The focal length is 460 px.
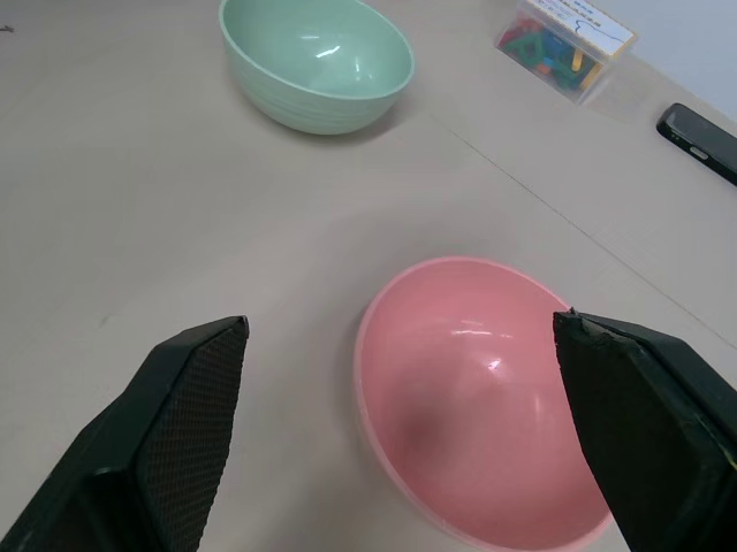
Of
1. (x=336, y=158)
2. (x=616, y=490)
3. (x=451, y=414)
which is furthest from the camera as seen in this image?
(x=336, y=158)

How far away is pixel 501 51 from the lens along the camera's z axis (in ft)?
1.661

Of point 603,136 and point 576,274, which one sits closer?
point 576,274

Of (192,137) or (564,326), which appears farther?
(192,137)

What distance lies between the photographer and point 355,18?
1.140 feet

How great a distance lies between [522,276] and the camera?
0.249 m

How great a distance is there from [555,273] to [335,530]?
23.7cm

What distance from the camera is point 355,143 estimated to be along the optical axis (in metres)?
0.343

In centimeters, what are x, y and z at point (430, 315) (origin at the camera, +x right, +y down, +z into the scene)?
(3.9, 2.2, 25.5)

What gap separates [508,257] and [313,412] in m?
0.186

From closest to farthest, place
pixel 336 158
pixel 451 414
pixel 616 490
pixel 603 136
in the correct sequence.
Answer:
pixel 616 490, pixel 451 414, pixel 336 158, pixel 603 136

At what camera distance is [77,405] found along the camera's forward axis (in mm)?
199

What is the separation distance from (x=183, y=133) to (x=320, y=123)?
0.299 feet

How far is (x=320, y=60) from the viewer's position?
36.2cm

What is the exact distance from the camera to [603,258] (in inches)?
14.22

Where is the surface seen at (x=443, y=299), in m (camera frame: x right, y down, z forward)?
(0.046, 0.013, 0.254)

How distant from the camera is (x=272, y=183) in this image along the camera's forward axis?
0.297 meters

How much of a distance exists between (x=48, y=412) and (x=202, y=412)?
16.6 cm

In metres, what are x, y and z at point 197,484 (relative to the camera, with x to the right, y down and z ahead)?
(-0.026, 0.034, 0.072)

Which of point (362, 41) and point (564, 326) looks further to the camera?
point (362, 41)

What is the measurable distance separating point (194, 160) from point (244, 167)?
0.032 meters

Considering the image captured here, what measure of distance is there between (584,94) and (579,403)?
50.0cm

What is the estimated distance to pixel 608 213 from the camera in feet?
1.305
